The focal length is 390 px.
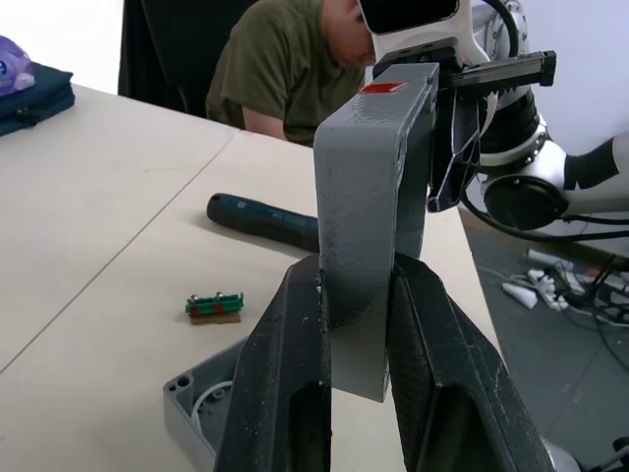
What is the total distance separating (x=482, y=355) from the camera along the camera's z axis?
0.205 ft

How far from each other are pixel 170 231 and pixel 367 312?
38.0cm

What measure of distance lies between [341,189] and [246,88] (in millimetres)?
909

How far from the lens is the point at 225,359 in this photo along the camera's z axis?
27.6 centimetres

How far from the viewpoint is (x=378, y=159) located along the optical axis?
72 mm

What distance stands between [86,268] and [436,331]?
1.213 ft

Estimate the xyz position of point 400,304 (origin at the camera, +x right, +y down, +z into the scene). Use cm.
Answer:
(1.7, 1.4, 7.5)

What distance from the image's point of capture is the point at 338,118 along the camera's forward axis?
3.11 inches

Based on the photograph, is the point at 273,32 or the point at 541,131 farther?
the point at 273,32

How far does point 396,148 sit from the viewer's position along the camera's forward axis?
72 millimetres

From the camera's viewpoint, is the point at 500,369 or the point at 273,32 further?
the point at 273,32

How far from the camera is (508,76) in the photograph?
0.164m

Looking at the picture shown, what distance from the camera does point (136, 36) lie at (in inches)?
42.26

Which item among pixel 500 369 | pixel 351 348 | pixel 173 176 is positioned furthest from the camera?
pixel 173 176

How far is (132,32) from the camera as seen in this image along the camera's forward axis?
1.067 meters

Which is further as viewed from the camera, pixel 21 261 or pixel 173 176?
pixel 173 176

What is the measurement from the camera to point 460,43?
18.1 cm

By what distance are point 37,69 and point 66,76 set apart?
0.037 meters

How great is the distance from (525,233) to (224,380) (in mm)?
311

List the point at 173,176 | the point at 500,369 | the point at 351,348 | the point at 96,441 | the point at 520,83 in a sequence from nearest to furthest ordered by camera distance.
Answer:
1. the point at 500,369
2. the point at 351,348
3. the point at 520,83
4. the point at 96,441
5. the point at 173,176

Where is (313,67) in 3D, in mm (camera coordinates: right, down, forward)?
(0, -384, 910)

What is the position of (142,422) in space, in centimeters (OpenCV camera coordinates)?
(-11.2, 12.6, 25.4)

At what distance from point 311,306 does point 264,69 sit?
906 mm
